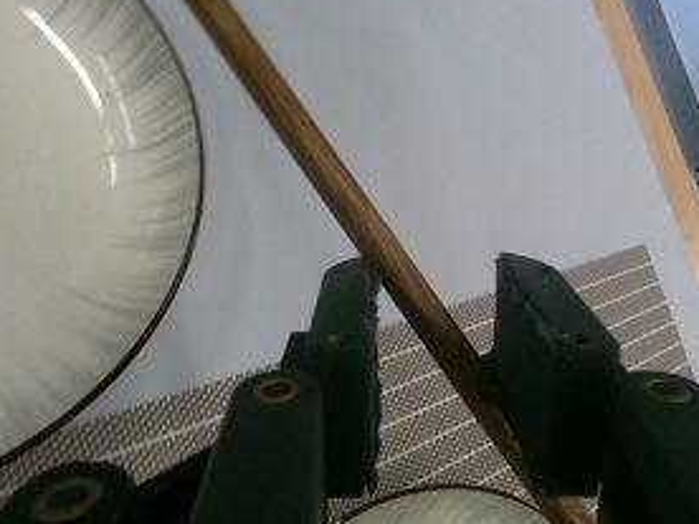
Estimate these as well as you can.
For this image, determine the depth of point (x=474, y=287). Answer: Maybe 258 mm.
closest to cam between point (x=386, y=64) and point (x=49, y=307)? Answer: Point (x=49, y=307), I think.
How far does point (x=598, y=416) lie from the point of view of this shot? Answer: Looks like 74 mm.
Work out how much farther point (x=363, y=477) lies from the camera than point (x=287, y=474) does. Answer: About 25 mm further away.
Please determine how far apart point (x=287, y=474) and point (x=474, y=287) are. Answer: My estimate is 214 mm.
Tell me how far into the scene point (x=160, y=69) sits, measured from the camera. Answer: I'd estimate 178 mm.
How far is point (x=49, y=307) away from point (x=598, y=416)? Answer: I'd say 152 mm.
